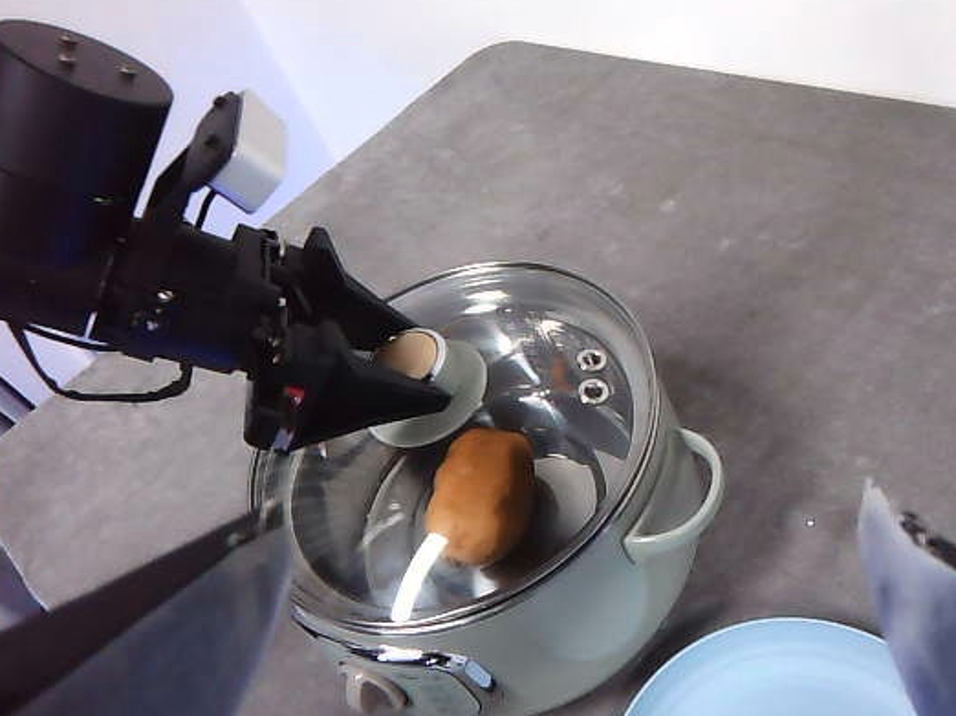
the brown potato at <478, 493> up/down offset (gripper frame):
down by 6.6 inches
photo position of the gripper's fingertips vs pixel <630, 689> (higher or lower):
higher
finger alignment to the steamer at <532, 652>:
left by 1.0 inches, then down by 8.4 inches
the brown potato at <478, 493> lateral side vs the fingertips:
left
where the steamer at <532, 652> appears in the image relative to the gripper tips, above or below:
below
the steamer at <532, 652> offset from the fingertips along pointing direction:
8.6 inches
